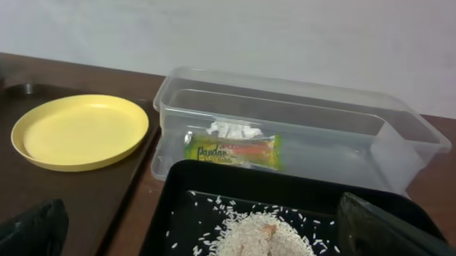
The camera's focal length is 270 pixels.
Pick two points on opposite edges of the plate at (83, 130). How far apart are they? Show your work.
Physical size ≈ 17.7 cm
Edge pixels: (12, 133), (145, 133)
Size in the image = 145 − 12 = 133 px
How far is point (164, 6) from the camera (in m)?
0.549
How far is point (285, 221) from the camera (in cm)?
29.1
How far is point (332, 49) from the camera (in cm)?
53.1
